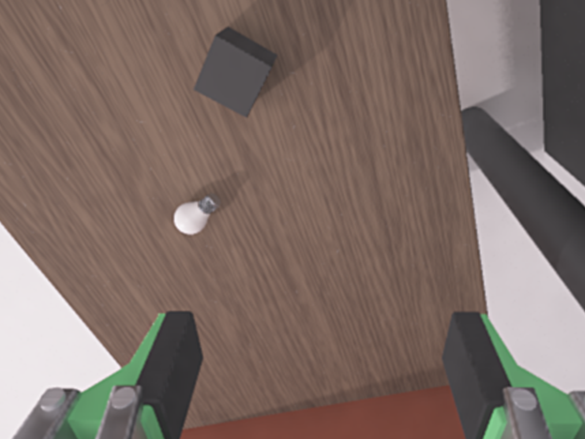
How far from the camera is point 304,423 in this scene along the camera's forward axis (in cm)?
63.1

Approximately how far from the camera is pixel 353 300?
51.5 cm

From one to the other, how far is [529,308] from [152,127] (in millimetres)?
1335

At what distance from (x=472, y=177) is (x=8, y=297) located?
1.516 metres

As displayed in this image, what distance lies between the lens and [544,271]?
1.227 metres

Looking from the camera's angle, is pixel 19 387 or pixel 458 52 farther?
pixel 19 387

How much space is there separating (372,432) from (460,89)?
0.772m

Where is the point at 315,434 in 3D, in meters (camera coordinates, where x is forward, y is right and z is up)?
(0.611, 0.035, -0.315)

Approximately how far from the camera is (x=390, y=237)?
1.511ft

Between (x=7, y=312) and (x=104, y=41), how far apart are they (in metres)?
1.449

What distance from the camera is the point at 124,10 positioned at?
0.355 m

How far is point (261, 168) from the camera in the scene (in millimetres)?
426

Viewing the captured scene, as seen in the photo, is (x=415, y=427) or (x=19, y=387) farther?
(x=19, y=387)

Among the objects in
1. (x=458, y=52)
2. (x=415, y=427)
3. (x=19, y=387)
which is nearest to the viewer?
(x=415, y=427)

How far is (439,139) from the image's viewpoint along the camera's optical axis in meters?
0.395

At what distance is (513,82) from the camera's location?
938 mm

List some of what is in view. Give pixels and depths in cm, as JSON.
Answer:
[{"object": "bulb", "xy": [195, 213], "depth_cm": 42.9}, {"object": "block", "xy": [235, 71], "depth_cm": 32.8}]

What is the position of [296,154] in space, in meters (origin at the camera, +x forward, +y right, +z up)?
(0.415, 0.004, 0.065)
